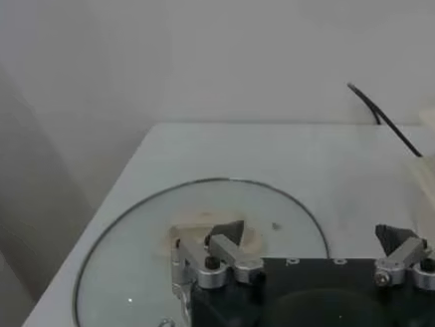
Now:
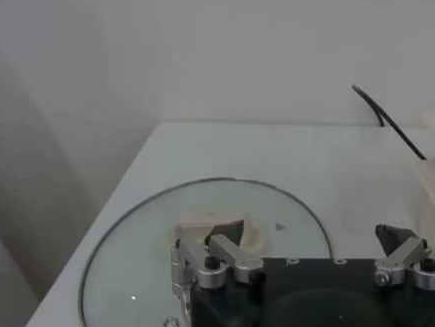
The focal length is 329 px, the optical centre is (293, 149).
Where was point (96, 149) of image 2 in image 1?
[91, 150]
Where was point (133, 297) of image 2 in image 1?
[130, 300]
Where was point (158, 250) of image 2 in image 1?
[154, 252]
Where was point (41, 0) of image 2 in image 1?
[32, 1]
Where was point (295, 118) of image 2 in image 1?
[291, 117]
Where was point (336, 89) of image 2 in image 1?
[332, 87]
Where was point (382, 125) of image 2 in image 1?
[379, 123]
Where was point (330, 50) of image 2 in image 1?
[325, 48]
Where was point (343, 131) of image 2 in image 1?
[340, 129]
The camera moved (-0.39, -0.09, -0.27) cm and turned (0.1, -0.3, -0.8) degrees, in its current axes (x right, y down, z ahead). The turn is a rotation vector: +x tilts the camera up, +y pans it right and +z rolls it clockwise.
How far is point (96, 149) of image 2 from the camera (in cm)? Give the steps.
In image 1: (91, 150)
Lens distortion: small
Without the rotation = (91, 150) rotated by (-0.1, 0.3, 0.8) degrees = (93, 148)
Shift in x = 93 - 96 = -3 px, too small to triangulate
Depth ≈ 67.2 cm
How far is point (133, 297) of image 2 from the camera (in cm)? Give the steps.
In image 1: (130, 300)
Lens distortion: small
Without the rotation = (130, 300) rotated by (-0.1, 0.3, 0.8) degrees = (130, 298)
Shift in x = 130 - 133 = -3 px, too small to triangulate
Depth ≈ 33.9 cm
